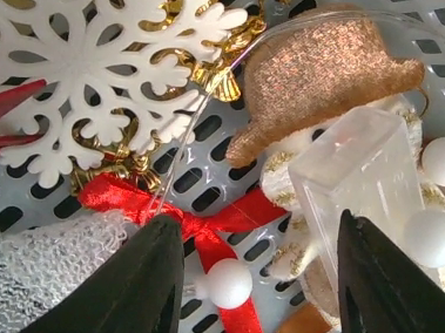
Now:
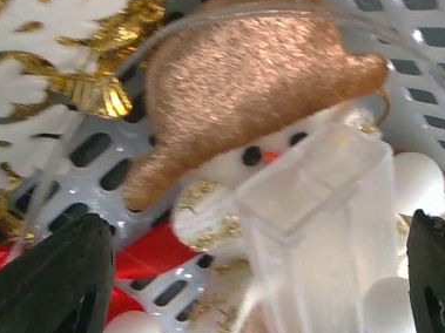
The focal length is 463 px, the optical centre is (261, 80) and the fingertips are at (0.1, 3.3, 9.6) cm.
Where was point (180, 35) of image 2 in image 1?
[268, 44]
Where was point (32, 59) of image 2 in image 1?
[184, 55]
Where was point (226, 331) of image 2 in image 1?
[296, 266]
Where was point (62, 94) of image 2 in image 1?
[197, 81]
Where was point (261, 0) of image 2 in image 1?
[326, 18]
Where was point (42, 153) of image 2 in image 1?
[178, 125]
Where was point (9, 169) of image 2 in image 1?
[156, 135]
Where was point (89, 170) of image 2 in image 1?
[205, 143]
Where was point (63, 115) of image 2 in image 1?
[196, 97]
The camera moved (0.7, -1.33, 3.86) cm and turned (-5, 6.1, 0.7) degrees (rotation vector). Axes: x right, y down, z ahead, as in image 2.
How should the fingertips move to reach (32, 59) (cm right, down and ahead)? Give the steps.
Same point in image 1: (184, 55)
Lens distortion: small
Corrected for the turn = (184, 55) rotated by (5, -6.1, -0.7) degrees = (131, 14)
Shift in x = 131 - 32 = 99 px
Pixels from centre = 131 - 261 = -130 px
Depth = (focal length * move right - pixels from centre * move ahead) / shift = (463 * 0.7 - (-130) * 3.86) / 99 = (324.1 - (-501.8)) / 99 = 825.9 / 99 = 8.3 cm
Right of the camera = (x - centre x) * depth / focal length = (32 - 261) * 8.3 / 463 = -4.1 cm
Down from the camera = (y - centre y) * depth / focal length = (59 - 80) * 8.3 / 463 = -0.4 cm
Offset = (right, down, depth) - fingertips = (-4.1, -0.4, 8.3) - (0.1, 3.3, 9.6) = (-4.2, -3.7, -1.3) cm
Would closing now pinch that exact spot? no
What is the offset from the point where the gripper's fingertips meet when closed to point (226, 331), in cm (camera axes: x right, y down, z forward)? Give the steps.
Same point in image 1: (296, 266)
Lens distortion: small
Corrected for the turn = (296, 266) rotated by (5, -6.1, -0.7) degrees = (248, 220)
Shift in y = 220 - 331 = -111 px
Pixels from centre = 220 - 80 = 140 px
Depth = (focal length * move down - pixels from centre * move ahead) / shift = (463 * (-1.33) - 140 * 3.86) / (-111) = (-615.79 - 540.4) / (-111) = -1156.19 / (-111) = 10.4 cm
Right of the camera = (x - centre x) * depth / focal length = (226 - 261) * 10.4 / 463 = -0.8 cm
Down from the camera = (y - centre y) * depth / focal length = (331 - 80) * 10.4 / 463 = 5.6 cm
Offset = (right, down, depth) - fingertips = (-0.8, 5.6, 10.4) - (0.1, 3.3, 9.6) = (-0.9, 2.3, 0.8) cm
Would closing now pinch that exact spot? no
